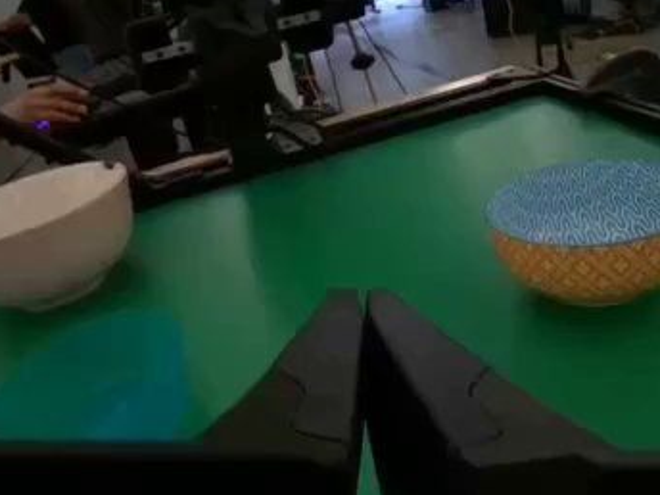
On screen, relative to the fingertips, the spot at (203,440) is lower.
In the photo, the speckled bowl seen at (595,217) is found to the right of the gripper.
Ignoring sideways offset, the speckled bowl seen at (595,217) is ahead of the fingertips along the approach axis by 21.9 centimeters.
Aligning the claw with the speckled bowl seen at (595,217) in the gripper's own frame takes 15.0 centimeters to the right and 6.8 centimeters down.
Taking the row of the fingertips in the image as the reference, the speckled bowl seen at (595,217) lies above it.
